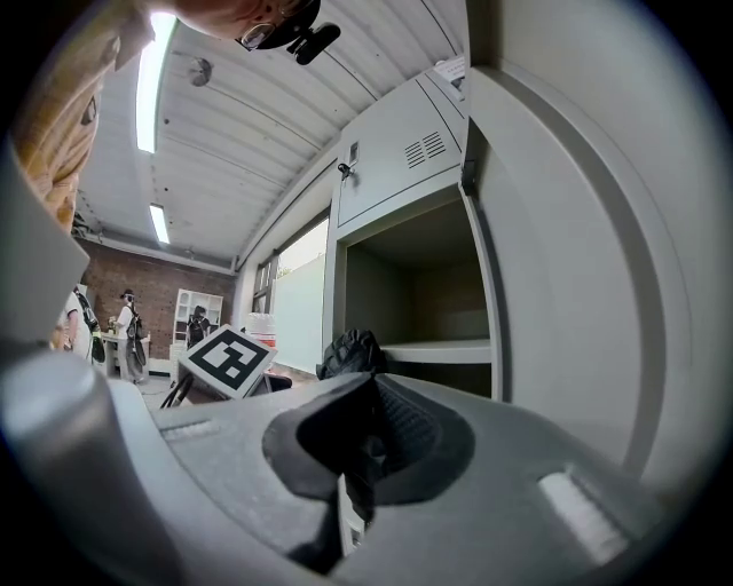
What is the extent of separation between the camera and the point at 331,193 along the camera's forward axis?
178.0cm

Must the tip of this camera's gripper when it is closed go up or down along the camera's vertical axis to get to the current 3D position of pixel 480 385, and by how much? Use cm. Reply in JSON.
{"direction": "down", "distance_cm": 24.6}

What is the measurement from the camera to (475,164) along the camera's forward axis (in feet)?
0.49

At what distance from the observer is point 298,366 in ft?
6.61

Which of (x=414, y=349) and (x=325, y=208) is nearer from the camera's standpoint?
(x=414, y=349)

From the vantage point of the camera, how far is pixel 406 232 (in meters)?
0.36

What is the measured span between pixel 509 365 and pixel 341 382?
15.4 centimetres

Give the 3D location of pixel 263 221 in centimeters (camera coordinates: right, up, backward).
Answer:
(-167.8, 108.3, -242.1)

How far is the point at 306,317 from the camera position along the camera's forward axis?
6.711 feet

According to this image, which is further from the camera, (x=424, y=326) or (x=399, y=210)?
(x=424, y=326)

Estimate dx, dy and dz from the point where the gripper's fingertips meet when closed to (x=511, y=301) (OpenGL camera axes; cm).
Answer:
(14.0, 4.1, -2.8)

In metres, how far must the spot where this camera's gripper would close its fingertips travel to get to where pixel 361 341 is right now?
0.14

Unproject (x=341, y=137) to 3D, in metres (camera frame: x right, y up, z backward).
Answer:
(-0.089, 0.500, -0.461)

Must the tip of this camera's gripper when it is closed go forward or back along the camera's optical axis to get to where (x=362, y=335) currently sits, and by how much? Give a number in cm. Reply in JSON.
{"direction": "forward", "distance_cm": 14.0}

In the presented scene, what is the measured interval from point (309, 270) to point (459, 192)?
2.16m

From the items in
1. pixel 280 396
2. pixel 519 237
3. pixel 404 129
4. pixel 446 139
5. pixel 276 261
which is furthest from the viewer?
pixel 276 261

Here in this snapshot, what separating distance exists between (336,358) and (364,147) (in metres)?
0.47

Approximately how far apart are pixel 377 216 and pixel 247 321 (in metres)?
1.38

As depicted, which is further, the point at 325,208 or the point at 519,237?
the point at 325,208

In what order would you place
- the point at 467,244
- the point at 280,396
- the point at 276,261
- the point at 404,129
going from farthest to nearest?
the point at 276,261 → the point at 467,244 → the point at 404,129 → the point at 280,396

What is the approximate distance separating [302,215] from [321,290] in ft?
3.50

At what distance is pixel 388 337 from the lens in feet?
1.52

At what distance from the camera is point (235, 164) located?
145.1 centimetres

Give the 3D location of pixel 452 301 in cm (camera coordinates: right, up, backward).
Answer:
(28.8, -4.3, -55.9)

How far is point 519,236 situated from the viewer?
10.9 centimetres

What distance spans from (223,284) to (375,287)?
4.69 m

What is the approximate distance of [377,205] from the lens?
285mm
